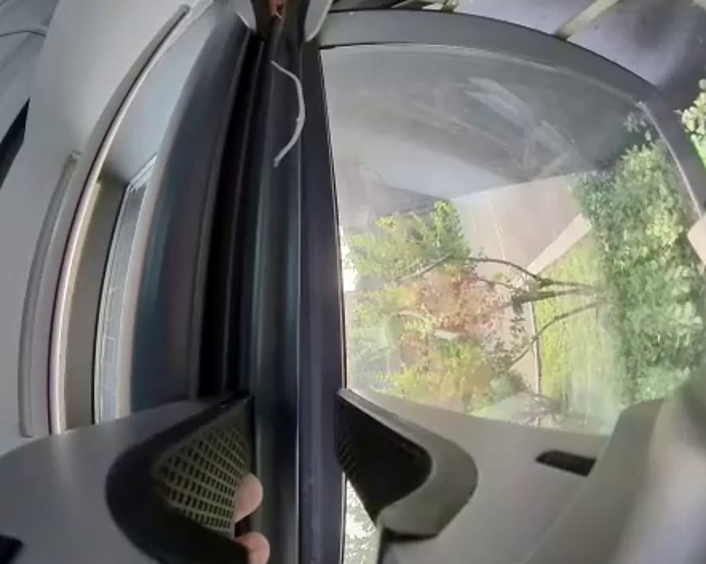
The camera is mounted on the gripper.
What is the distance between the camera and the surface at [142, 357]?
0.074m.
Let me know the depth of the surface at [272, 393].
0.097m.
Give me the range from the camera to the surface at [272, 254].
0.106m.
